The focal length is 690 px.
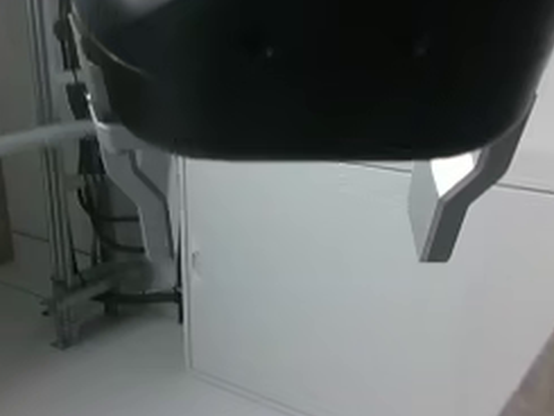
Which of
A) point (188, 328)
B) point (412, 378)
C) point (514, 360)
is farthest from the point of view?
point (188, 328)

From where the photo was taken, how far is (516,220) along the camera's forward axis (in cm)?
129.3

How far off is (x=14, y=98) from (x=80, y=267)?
691mm

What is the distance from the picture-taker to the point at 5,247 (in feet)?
8.64

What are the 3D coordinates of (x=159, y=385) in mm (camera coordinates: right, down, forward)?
(-319, 482, 1848)

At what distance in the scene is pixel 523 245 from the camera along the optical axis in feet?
4.26

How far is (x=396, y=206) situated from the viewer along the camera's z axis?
1417mm

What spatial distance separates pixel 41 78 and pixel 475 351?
1.30 metres

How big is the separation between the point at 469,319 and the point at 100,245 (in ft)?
3.92

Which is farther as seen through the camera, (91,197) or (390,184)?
(91,197)

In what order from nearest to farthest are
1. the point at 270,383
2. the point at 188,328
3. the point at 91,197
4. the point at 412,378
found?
the point at 412,378
the point at 270,383
the point at 188,328
the point at 91,197

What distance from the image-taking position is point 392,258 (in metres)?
1.46

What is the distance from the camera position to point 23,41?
2.27m

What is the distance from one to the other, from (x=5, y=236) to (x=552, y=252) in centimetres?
205.9

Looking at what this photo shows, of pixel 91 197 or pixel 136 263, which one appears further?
pixel 136 263

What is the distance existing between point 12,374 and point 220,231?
0.74 m

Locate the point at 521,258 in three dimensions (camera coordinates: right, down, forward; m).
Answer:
(0.455, 0.095, 1.306)

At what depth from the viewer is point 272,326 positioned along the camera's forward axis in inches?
66.62

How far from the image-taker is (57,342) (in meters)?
2.05

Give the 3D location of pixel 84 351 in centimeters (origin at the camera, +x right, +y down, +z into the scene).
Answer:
(-57.0, 42.6, 201.5)

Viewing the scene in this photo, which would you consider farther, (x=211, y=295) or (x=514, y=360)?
(x=211, y=295)

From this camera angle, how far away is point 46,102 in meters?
1.86

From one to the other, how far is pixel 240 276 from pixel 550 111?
2.602 ft
